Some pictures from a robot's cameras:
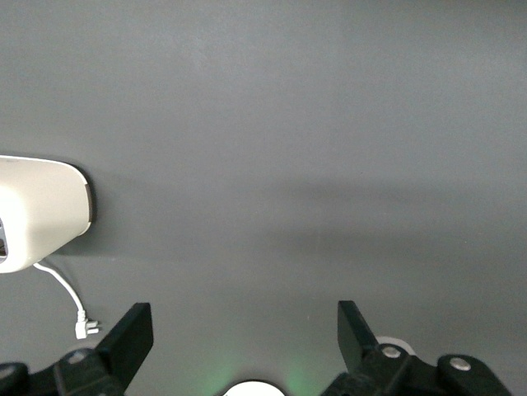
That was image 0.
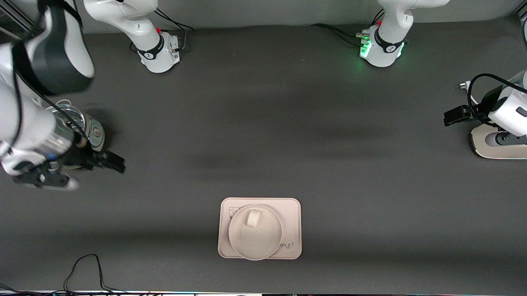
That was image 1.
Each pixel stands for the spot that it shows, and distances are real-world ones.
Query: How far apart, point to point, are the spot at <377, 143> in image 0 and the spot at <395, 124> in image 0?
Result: 40 millimeters
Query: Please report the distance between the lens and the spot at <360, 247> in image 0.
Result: 572 millimeters
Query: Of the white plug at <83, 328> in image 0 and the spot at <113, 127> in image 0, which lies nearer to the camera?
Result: the spot at <113, 127> in image 0
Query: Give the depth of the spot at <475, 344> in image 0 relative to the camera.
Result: 623 millimeters
